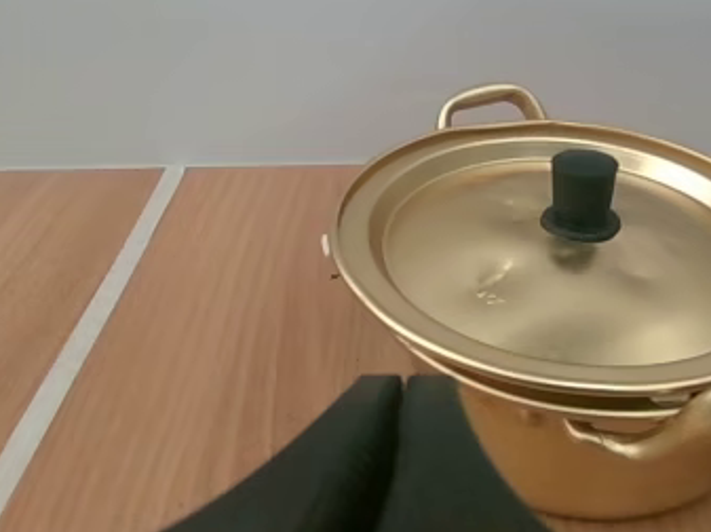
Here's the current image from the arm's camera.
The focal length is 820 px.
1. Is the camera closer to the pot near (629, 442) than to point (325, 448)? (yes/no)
No
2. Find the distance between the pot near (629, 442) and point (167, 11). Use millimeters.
About 346 mm, straight-line.
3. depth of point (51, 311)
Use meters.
Roughly 0.395 m.
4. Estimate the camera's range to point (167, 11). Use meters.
0.454 m, roughly.
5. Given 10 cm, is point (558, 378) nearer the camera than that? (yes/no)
No
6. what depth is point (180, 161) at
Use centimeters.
50.7 cm from the camera.
